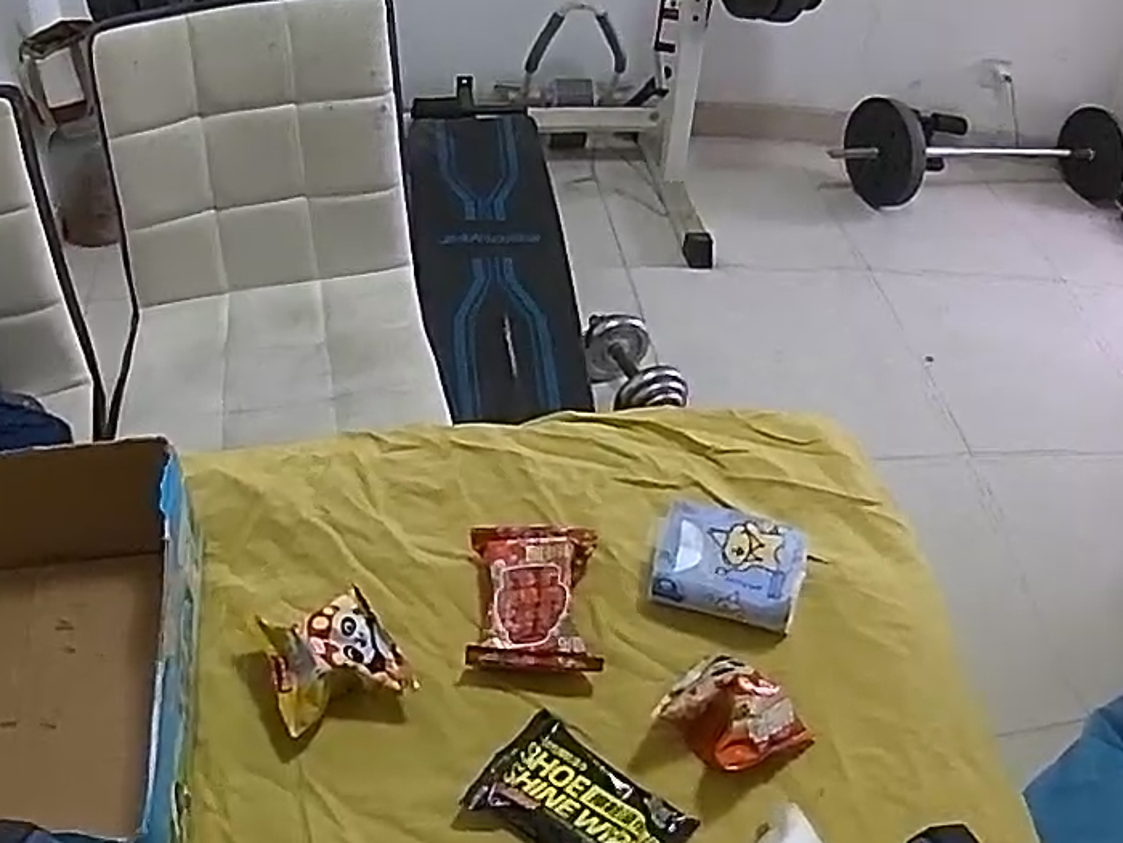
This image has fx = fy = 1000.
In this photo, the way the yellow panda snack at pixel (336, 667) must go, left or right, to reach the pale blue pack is right.
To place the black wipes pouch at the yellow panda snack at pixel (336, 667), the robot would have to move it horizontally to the left in the image.
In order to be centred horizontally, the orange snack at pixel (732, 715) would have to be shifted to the left.
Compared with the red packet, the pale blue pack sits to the right in the photo.
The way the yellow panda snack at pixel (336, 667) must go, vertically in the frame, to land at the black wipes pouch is down.
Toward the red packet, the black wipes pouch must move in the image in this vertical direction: up.
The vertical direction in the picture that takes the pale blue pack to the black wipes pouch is down.
